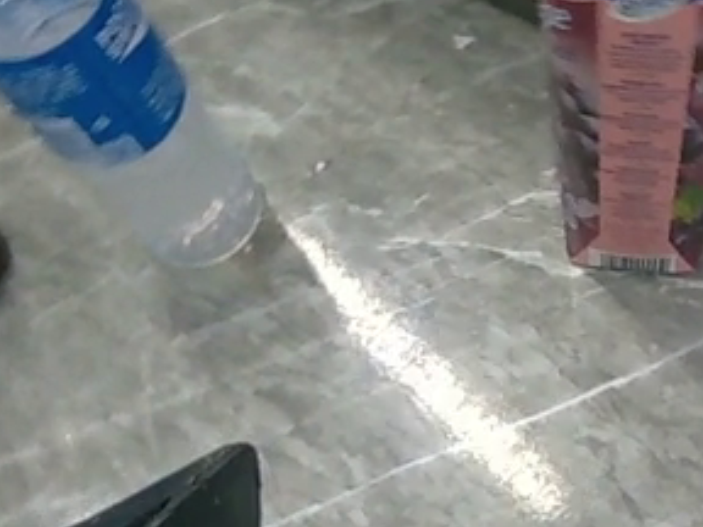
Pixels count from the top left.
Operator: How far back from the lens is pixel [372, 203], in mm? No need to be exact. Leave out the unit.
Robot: 495
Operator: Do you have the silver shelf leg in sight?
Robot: no
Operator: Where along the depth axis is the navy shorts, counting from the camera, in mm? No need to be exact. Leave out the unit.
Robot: not visible
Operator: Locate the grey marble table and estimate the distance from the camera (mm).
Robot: [528, 479], 411mm
